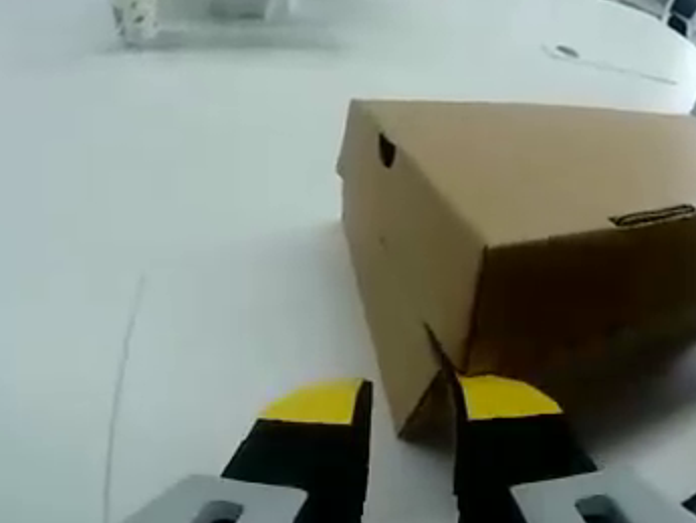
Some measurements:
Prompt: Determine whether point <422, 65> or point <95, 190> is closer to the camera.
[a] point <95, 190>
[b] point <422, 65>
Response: a

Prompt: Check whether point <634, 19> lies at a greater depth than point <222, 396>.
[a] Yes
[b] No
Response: a

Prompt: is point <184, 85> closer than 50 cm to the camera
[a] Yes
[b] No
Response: a

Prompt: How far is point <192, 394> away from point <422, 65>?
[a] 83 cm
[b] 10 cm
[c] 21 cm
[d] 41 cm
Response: d

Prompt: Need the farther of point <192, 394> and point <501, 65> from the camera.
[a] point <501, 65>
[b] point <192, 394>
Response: a

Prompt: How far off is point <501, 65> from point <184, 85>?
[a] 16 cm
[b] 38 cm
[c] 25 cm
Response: b

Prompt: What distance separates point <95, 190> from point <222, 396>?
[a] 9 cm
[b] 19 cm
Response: b

